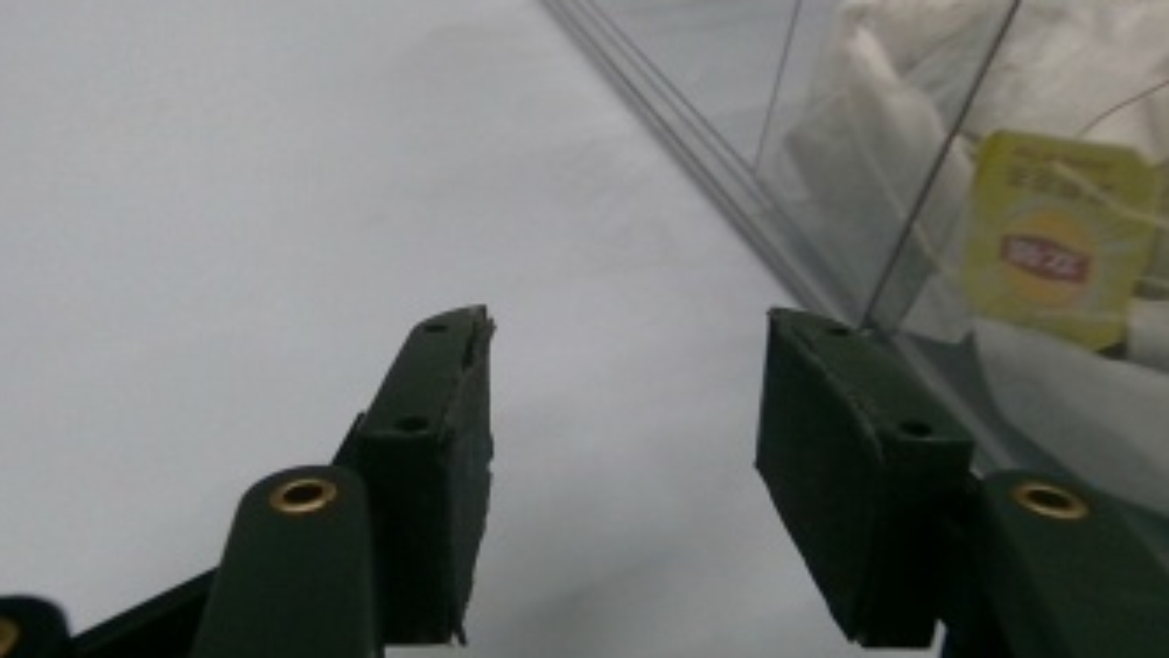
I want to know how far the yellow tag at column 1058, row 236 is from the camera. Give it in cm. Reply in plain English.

The distance between the lens and the yellow tag at column 1058, row 236 is 11.7 centimeters.

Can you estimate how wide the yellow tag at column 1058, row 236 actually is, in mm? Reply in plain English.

The span of the yellow tag at column 1058, row 236 from edge to edge is 27 millimeters.

